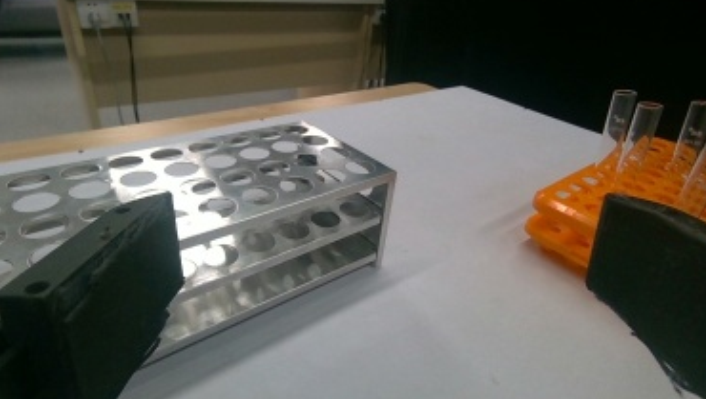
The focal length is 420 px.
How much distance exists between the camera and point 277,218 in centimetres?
21.1

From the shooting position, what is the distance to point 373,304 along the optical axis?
26.1cm

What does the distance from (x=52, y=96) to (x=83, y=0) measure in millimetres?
1581

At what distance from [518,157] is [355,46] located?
1.638m

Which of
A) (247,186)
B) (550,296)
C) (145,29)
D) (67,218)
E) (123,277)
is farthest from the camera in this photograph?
(145,29)

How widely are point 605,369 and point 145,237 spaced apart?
0.258m

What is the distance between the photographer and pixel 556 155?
505 millimetres

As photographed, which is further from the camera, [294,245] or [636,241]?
[294,245]

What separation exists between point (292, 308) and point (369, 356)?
5.5cm

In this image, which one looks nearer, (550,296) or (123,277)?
(123,277)

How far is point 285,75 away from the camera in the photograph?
184.4 centimetres

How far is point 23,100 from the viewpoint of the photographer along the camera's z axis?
2.387 meters

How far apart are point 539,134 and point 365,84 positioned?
1.557 m

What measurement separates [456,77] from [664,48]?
2.248ft

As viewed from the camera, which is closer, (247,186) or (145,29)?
(247,186)

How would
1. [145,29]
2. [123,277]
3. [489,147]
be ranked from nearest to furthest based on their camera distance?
[123,277]
[489,147]
[145,29]

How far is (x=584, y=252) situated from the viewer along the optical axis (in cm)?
29.5

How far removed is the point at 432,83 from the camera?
1.601 meters

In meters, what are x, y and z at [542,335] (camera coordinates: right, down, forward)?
(0.115, 0.082, 0.253)

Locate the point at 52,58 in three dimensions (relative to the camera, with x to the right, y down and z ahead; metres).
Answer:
(-2.442, -1.148, 3.259)

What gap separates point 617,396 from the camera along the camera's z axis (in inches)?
8.75

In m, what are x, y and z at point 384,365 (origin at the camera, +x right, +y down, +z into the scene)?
(0.017, 0.089, 0.223)

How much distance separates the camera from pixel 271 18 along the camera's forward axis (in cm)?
167.7
